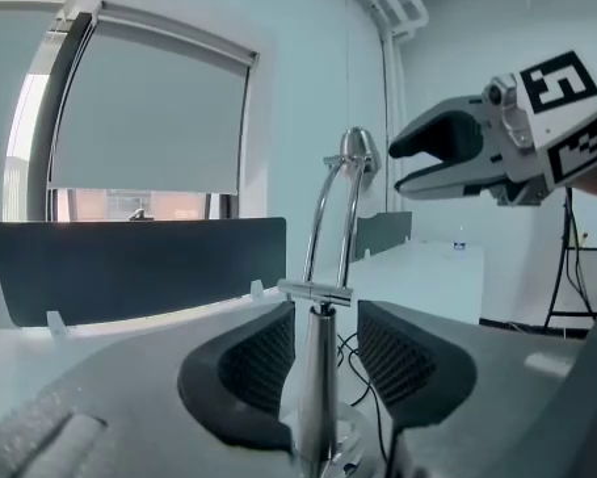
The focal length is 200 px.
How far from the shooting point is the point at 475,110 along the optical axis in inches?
4.36

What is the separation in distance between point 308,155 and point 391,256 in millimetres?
721

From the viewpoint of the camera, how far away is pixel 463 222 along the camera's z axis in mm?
1232

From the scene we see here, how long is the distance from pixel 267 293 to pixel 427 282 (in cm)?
60.0

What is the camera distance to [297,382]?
1.035 ft

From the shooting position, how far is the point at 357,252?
3.218ft

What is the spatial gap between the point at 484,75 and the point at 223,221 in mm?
2134

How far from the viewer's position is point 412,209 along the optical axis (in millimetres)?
1507

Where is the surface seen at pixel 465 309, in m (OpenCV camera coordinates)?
(0.485, 0.234, 0.467)

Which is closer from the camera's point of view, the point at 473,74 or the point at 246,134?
the point at 246,134

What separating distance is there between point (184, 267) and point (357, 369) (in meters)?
0.46

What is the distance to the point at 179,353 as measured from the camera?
1.235 feet

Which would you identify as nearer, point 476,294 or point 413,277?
point 476,294

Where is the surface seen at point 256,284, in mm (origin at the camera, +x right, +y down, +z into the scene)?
(-133, 144, 637)

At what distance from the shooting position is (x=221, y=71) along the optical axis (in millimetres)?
669

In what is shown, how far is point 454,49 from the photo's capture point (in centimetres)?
92.1

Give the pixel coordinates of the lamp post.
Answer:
(311, 386)

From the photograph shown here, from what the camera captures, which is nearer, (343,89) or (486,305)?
(343,89)
